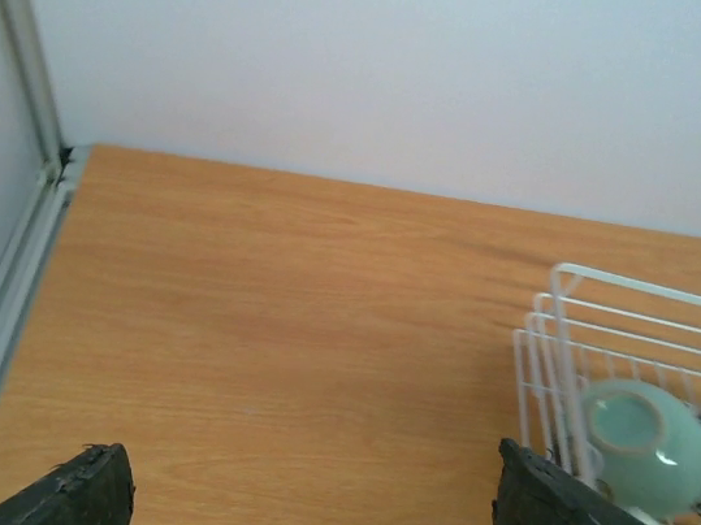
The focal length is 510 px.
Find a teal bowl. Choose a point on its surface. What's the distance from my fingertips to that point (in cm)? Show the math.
Where the fingertips would meet: at (310, 475), depth ≈ 9.5 cm
Teal bowl: at (656, 448), depth ≈ 37.6 cm
Forward = object depth − fingertip depth = 37.6 − 9.5 = 28.1 cm
Right of the fingertips ≈ 26.0 cm
Down from the fingertips ≈ 8.1 cm
Straight-line distance = √(forward² + right² + down²) = √(28.1² + 26.0² + 8.1²) = 39.1 cm
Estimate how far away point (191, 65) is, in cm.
51.4
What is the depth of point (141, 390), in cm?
43.7
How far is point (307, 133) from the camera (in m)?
0.580
